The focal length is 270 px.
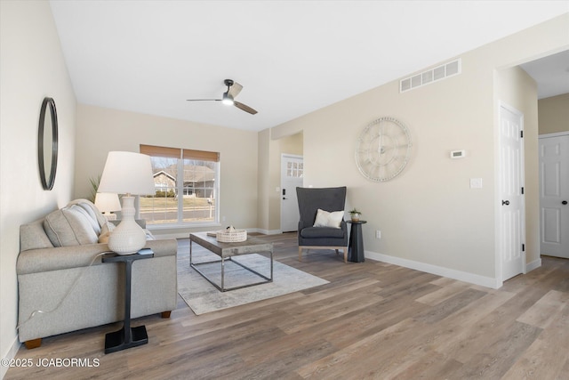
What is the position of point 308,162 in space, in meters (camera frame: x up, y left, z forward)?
(0.56, -0.48, 5.45)

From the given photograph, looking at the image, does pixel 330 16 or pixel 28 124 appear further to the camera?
pixel 330 16

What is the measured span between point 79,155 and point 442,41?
6.00 metres

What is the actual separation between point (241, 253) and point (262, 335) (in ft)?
3.16

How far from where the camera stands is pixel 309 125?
5.44 meters

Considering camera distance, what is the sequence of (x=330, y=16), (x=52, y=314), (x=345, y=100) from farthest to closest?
(x=345, y=100), (x=330, y=16), (x=52, y=314)

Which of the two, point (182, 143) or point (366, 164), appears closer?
point (366, 164)

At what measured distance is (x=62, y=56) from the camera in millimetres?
3219

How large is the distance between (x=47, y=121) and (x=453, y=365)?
3643mm

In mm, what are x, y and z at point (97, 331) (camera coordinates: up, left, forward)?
(-1023, 1355, 1946)

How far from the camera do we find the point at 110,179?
1801mm

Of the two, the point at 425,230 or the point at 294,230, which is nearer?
the point at 425,230

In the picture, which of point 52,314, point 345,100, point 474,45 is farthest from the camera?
point 345,100

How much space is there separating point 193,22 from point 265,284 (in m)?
2.78

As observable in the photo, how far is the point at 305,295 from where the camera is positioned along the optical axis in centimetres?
264

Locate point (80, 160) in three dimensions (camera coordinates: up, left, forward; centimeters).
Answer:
(55, 381, 502)

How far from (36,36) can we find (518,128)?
5064 millimetres

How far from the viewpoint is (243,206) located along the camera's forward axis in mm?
6871

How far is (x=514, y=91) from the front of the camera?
3307 millimetres

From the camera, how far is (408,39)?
2.88 meters

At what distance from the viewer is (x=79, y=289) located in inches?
71.6

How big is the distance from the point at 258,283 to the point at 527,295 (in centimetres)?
274

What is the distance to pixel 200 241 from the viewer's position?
3.21m
